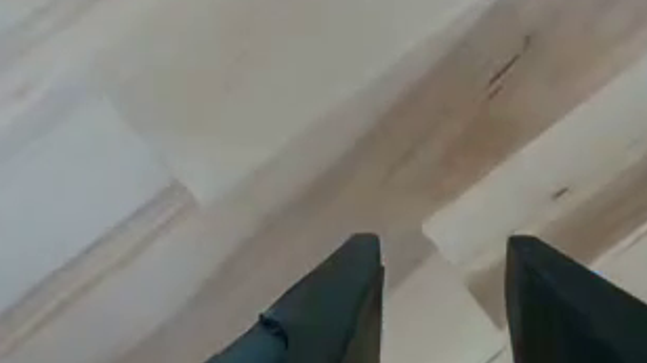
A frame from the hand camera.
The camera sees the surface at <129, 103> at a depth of 20.5 cm.
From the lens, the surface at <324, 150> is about 20.7 cm away.
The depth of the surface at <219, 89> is 20.4 cm.
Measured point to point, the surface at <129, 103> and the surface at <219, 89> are 2.6 cm apart.
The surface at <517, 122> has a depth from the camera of 20.6 cm.
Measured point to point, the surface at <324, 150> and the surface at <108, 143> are 6.3 cm apart.
